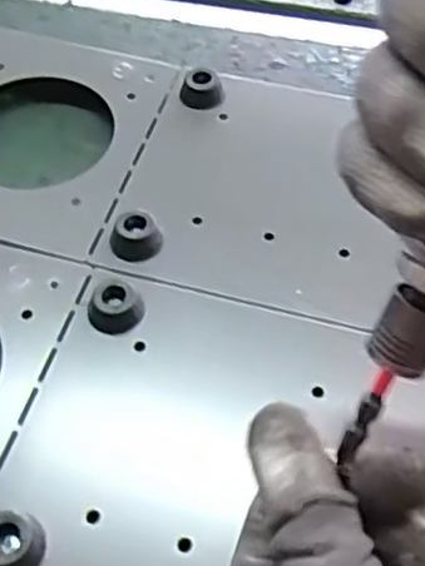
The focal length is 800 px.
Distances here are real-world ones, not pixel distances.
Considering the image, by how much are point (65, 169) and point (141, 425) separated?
0.547 ft

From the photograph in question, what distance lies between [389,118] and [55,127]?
1.019ft

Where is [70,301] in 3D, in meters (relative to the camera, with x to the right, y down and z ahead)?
(-0.066, 0.008, 0.374)

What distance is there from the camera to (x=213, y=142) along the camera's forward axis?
43.1 centimetres

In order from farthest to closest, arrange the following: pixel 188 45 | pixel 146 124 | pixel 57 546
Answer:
pixel 188 45, pixel 146 124, pixel 57 546

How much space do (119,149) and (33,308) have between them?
106 millimetres

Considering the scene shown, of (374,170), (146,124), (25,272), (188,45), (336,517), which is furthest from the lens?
(188,45)

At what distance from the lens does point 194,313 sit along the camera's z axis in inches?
14.49

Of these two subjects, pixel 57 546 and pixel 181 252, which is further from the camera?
pixel 181 252

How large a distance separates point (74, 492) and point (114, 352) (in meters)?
0.063

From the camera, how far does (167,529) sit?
0.315 metres

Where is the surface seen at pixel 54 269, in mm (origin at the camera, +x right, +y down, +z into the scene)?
(-75, -6, 383)

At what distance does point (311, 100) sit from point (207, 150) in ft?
0.240

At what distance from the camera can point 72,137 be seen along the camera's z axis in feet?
1.486

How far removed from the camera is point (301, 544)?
225 mm

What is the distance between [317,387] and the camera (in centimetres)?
34.7

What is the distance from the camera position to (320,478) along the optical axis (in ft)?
0.759

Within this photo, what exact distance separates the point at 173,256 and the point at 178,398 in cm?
7.4

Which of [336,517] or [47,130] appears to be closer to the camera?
[336,517]

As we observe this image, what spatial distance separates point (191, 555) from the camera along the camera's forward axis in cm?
30.9

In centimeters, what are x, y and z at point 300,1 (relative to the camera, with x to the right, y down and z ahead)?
(5.9, -18.7, 51.8)

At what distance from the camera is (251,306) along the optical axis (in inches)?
14.61

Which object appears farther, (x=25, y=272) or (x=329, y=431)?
(x=25, y=272)
